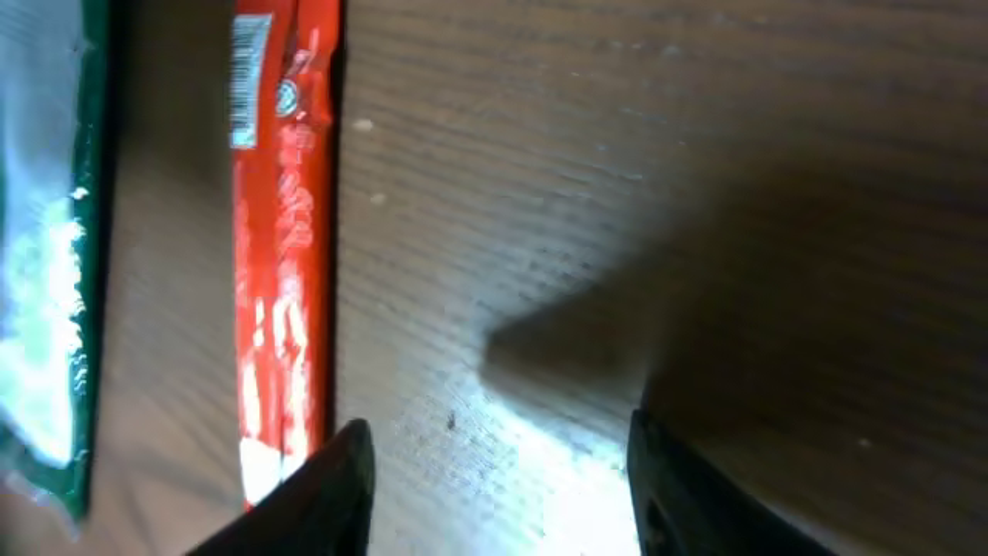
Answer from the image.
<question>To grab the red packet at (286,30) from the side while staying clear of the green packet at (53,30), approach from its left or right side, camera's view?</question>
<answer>right</answer>
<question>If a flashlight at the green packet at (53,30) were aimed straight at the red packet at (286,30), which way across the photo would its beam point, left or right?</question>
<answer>right</answer>
